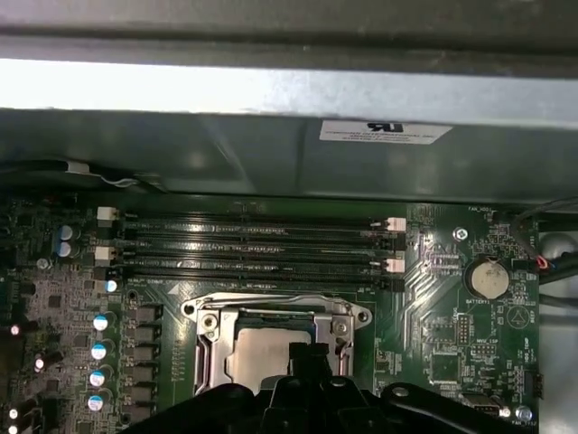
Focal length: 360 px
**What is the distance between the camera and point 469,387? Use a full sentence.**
Point 469,387 sits 7.5 inches from the camera.

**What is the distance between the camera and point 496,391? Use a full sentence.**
Point 496,391 sits 7.5 inches from the camera.

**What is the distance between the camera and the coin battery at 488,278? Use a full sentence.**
The coin battery at 488,278 sits 7.4 inches from the camera.

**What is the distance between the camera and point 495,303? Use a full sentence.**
Point 495,303 sits 7.6 inches from the camera.

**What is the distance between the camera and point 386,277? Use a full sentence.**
Point 386,277 sits 7.3 inches from the camera.

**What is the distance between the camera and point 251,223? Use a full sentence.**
Point 251,223 sits 7.7 inches from the camera.

